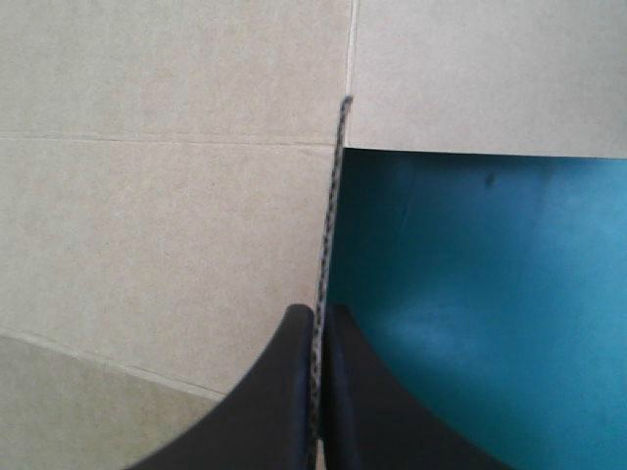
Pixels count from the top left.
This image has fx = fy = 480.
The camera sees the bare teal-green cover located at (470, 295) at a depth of 0.214 metres.
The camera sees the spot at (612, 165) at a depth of 0.192 metres.
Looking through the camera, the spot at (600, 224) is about 0.195 metres away.
